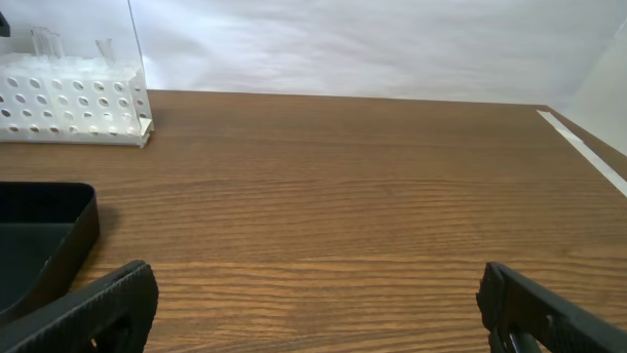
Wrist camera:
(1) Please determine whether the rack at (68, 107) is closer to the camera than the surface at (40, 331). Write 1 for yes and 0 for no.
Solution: 0
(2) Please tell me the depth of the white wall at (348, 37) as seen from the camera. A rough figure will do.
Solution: The depth of the white wall at (348, 37) is 0.56 m.
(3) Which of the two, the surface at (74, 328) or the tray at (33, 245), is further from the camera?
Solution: In this photo, of the surface at (74, 328) and the tray at (33, 245), the more distant one is the tray at (33, 245).
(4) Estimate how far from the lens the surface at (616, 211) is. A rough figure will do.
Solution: In camera coordinates, the surface at (616, 211) has a depth of 0.40 m.
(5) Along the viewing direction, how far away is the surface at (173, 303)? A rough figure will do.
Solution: The surface at (173, 303) has a depth from the camera of 0.26 m.
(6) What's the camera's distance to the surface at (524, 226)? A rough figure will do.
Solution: The distance between the lens and the surface at (524, 226) is 0.37 m.
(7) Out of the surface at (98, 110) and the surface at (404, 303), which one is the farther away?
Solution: Of the surface at (98, 110) and the surface at (404, 303), the more remote from the camera is the surface at (98, 110).
